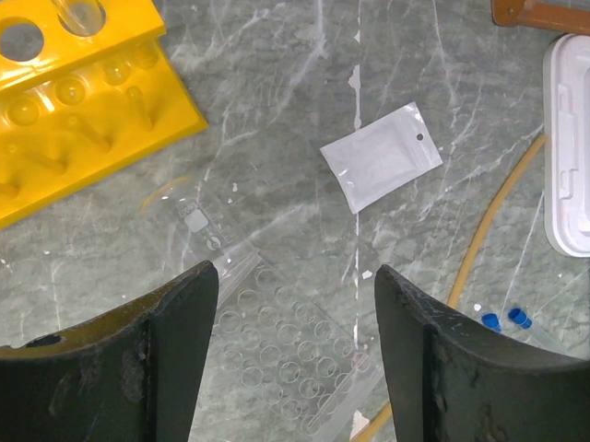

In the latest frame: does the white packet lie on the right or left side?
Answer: right
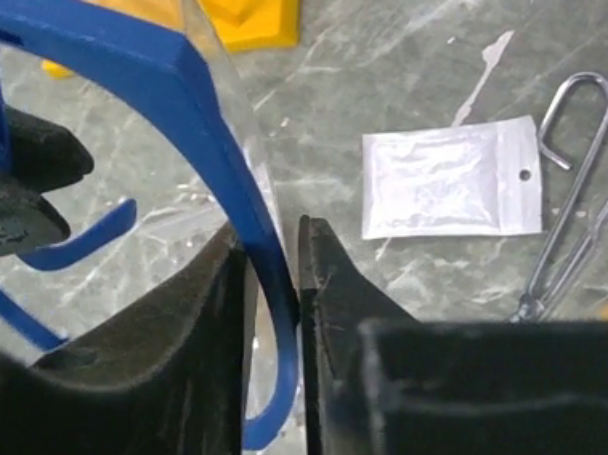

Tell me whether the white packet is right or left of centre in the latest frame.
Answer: right
